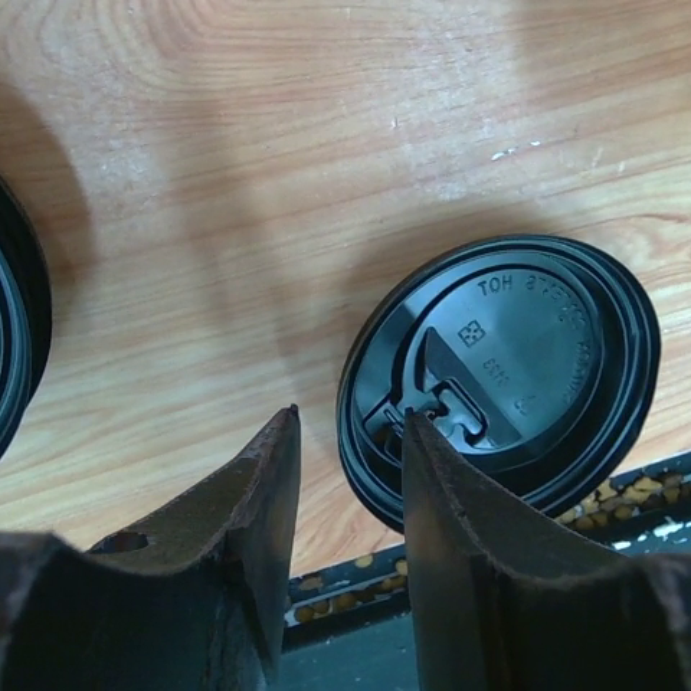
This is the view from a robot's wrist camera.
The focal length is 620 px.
Q1. Approach-axis distance from fingertips to the lid near (508, 344), please. [inches] Answer in JSON.
A1. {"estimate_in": 1.2}

Q2. how far left-right is the lid near (508, 344) relative to the hand
[inches] Answer in JSON. Count right as positive.
A2. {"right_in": 1.7}

